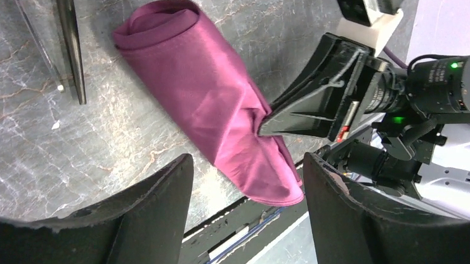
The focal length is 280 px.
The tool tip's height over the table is 4.8 inches.
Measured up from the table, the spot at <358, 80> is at 4.0 inches.
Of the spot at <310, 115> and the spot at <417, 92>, the spot at <310, 115> is lower.
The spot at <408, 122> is 5.2 inches above the table.
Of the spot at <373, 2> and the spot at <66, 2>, the spot at <373, 2> is higher.
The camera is 8.5 inches above the table.
